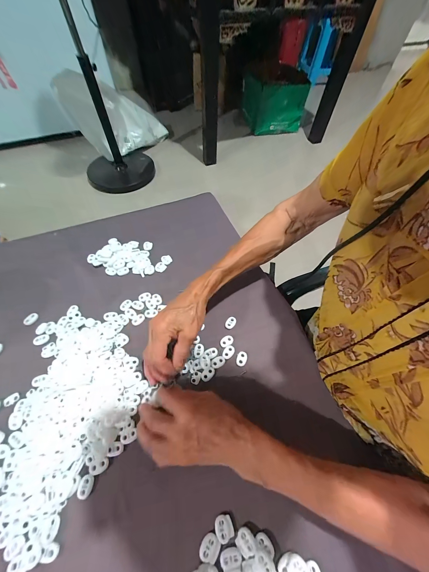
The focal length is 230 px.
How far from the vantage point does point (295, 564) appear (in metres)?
0.228

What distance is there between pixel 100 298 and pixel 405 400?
17.41 inches

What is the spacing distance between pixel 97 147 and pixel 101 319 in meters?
1.396

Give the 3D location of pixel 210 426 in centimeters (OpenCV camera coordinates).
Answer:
(-0.5, 15.2, 24.3)

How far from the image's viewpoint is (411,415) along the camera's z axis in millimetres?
211

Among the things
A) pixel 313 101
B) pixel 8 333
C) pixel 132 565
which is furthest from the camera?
pixel 313 101

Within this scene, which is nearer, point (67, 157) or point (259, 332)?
point (259, 332)

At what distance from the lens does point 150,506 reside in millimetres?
267

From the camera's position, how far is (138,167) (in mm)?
1420

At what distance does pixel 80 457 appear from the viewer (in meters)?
0.275

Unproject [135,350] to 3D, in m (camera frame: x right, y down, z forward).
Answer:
(-0.123, 0.101, 0.351)

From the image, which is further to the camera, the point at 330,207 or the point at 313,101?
the point at 313,101

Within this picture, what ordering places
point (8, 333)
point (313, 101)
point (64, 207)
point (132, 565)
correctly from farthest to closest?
point (313, 101), point (64, 207), point (8, 333), point (132, 565)

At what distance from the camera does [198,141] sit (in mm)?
1690

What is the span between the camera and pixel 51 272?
1.420 ft

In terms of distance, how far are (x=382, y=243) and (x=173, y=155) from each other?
1.645 meters

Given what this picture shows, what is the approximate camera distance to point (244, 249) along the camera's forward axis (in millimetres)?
345

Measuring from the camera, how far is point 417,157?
18.9cm

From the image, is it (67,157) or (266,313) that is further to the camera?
(67,157)

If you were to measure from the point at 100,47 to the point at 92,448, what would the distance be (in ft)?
6.892

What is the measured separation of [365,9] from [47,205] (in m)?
2.094

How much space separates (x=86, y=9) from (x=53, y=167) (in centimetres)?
80.6

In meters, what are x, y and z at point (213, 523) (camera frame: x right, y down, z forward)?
(-0.001, 0.265, 0.252)
